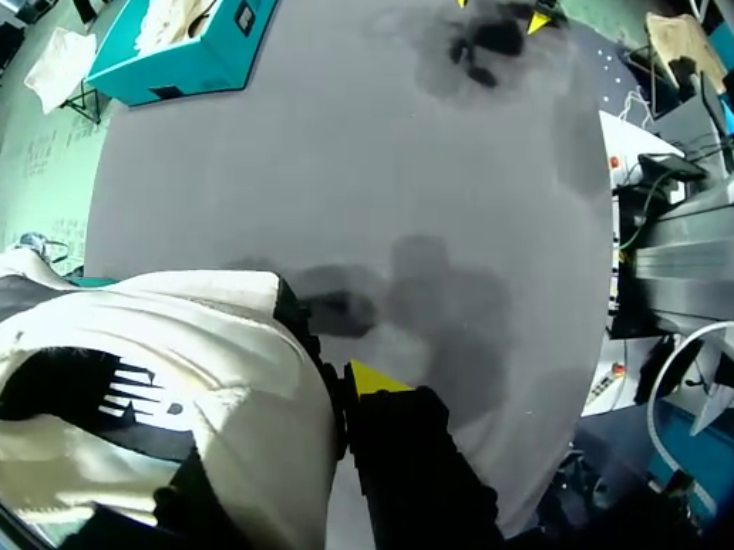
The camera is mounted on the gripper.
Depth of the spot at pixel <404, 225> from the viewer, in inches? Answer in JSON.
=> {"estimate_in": 15.3}
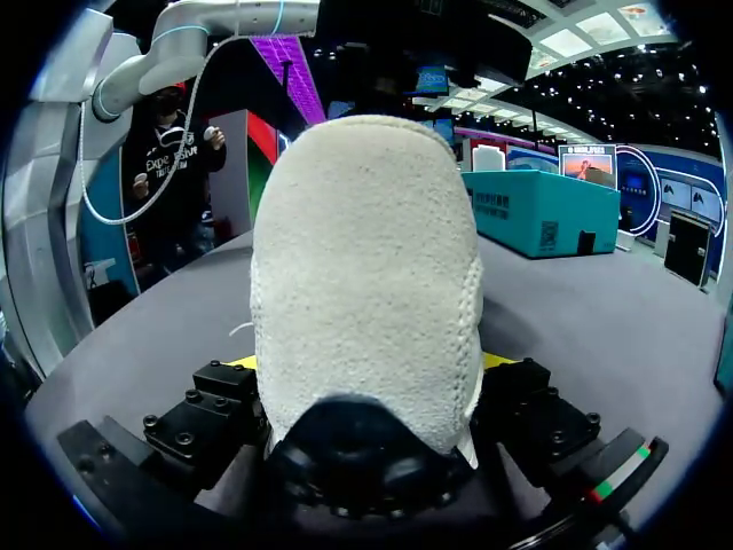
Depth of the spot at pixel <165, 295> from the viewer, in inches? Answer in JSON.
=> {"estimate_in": 9.5}
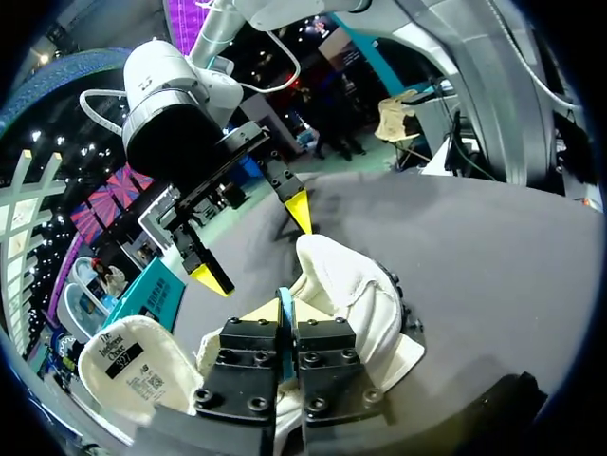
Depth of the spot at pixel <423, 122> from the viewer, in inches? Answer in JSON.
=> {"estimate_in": 32.9}
